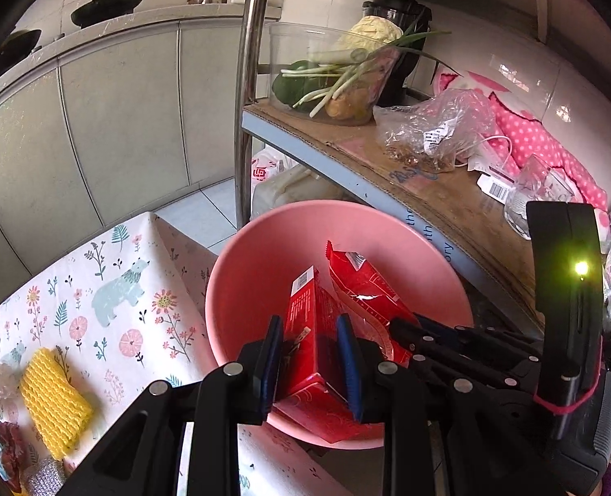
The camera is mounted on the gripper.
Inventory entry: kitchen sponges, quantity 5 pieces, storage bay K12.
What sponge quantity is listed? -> 5 pieces
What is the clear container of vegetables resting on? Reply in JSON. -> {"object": "clear container of vegetables", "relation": "on", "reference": "shelf"}
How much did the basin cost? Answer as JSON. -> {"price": null, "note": "can't tell from the photo"}
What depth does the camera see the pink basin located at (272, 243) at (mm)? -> 245 millimetres
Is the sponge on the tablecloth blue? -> No, the sponge is yellow.
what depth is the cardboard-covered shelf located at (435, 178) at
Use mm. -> 278 millimetres
